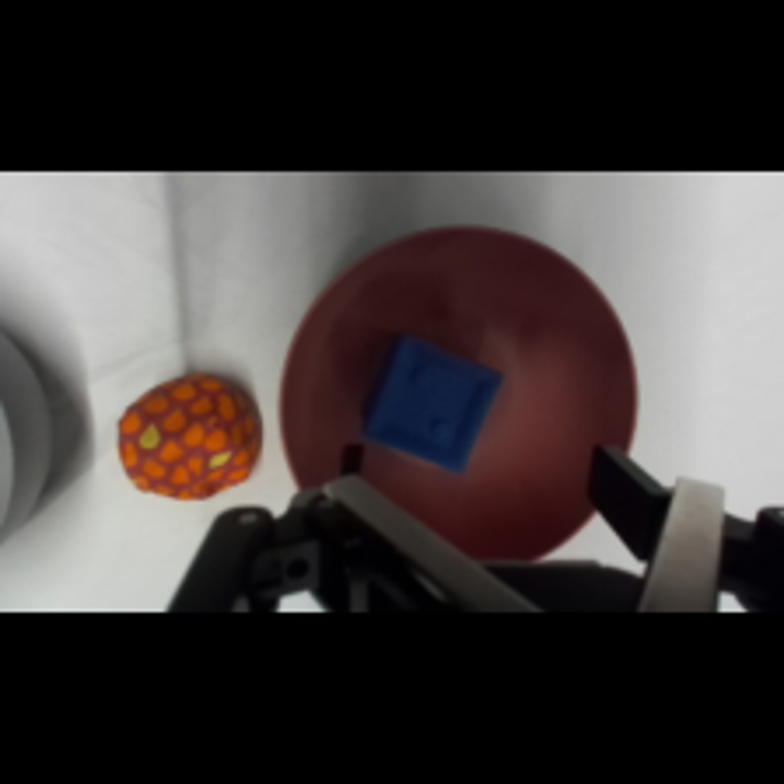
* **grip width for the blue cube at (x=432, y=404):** 5.7 centimeters
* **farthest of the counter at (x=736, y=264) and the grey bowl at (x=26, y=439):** the counter
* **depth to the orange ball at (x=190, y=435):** 20.4 centimeters
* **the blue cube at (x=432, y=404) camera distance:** 21.9 centimeters
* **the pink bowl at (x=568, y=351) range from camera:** 23.0 centimeters
